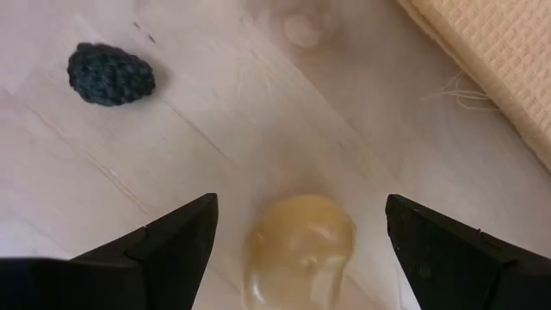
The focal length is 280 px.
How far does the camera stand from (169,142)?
11.1 cm

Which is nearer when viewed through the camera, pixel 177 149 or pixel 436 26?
pixel 436 26

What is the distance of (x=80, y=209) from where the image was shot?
0.393ft

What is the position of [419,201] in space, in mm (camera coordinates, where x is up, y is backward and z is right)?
(-17, -107, 55)

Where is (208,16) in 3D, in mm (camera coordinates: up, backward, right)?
(51, -100, -25)

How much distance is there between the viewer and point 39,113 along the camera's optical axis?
0.11 metres

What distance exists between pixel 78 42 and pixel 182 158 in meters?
0.06

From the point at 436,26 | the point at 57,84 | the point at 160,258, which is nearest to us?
the point at 160,258

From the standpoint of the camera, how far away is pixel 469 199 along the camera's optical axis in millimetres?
106

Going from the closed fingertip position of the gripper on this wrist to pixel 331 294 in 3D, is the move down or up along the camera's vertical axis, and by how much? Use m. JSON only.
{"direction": "down", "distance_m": 0.029}

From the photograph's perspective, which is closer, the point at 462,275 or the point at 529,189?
the point at 462,275

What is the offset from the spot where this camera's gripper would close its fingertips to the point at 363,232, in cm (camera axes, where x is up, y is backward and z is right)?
(-1.2, -0.5, 2.5)

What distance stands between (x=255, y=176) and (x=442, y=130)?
72 mm

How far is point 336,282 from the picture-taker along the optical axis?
0.10m

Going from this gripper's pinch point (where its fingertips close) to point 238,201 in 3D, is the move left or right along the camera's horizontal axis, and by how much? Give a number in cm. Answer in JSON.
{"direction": "left", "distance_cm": 2.6}

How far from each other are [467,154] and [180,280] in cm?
10.6

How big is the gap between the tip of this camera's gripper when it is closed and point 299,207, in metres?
0.01

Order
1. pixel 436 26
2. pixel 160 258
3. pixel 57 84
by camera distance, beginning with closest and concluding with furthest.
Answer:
1. pixel 160 258
2. pixel 436 26
3. pixel 57 84

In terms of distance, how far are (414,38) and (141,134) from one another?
108 millimetres

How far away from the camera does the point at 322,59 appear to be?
0.328 feet

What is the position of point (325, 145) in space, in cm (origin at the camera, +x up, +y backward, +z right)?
(0.5, -10.6, 1.8)

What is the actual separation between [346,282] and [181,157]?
0.09 m

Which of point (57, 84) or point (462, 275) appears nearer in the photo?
point (462, 275)

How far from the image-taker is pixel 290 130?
106mm

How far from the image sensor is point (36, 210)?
12.2 centimetres

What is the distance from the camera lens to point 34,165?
11.7 centimetres

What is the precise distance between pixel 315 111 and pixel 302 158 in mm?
19
